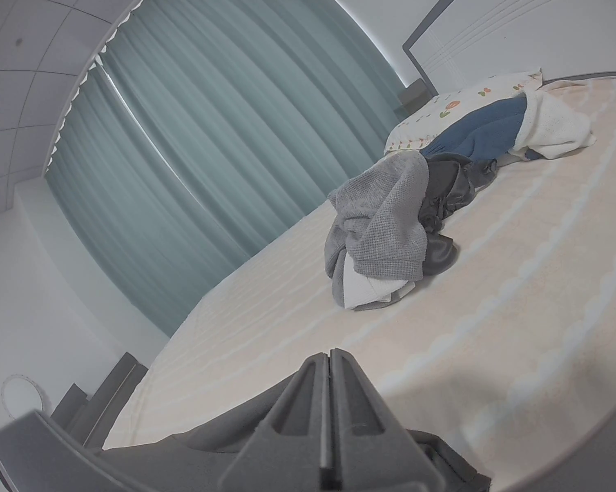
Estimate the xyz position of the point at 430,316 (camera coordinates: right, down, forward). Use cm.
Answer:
(12.6, 7.4, 19.2)

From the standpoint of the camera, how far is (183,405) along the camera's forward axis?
0.372 m

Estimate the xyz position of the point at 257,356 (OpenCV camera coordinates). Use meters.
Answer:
(-0.092, 0.199, 0.353)

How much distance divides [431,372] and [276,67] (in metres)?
1.700

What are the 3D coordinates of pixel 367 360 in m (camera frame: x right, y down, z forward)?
(0.063, 0.123, 0.203)

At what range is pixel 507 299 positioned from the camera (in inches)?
5.46

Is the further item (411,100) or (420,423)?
(411,100)

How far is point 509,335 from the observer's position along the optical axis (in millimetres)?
117

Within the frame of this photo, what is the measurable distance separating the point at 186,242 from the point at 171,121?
97.1cm

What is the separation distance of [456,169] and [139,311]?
2.905 m

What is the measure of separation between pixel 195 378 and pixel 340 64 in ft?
5.877

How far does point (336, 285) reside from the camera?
1.041ft

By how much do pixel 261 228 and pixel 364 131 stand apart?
103.5 centimetres

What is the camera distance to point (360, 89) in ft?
4.010

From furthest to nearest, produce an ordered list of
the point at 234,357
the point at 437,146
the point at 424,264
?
the point at 234,357 > the point at 437,146 > the point at 424,264

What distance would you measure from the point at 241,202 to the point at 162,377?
4.010 ft

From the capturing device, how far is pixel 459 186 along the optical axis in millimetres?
281

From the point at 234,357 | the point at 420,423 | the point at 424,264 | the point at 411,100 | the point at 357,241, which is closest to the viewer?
the point at 420,423

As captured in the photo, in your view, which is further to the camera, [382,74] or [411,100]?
[382,74]

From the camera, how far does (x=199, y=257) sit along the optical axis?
171.9 cm

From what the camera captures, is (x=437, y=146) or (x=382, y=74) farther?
(x=382, y=74)

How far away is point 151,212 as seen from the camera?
1.574 metres

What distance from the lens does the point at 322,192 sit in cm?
148.2
